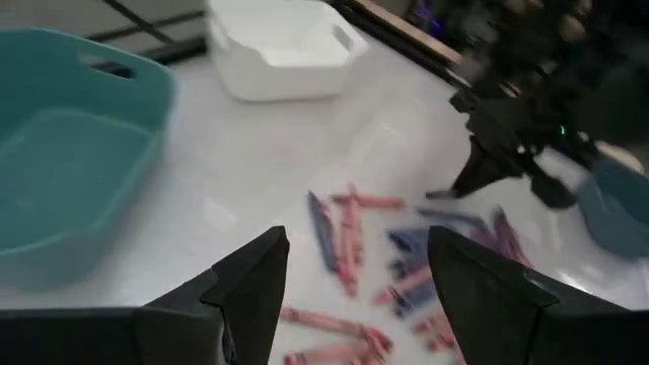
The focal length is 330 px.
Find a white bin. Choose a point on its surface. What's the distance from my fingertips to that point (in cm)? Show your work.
Where the fingertips would meet: at (357, 243), depth ≈ 11.0 cm
White bin: at (298, 65), depth ≈ 44.5 cm
Ahead = object depth - fingertip depth = 44.5 - 11.0 = 33.5 cm
Right of the fingertips ≈ -4.9 cm
Down from the fingertips ≈ -18.3 cm
Total distance = √(ahead² + right² + down²) = √(33.5² + (-4.9)² + (-18.3)²) = 38.5 cm
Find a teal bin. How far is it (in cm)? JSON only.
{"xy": [84, 118], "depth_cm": 35.2}
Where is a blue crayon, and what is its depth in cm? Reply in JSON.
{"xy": [320, 221], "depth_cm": 35.7}
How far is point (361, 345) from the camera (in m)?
0.28
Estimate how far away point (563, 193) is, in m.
0.34
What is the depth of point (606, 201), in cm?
61.4
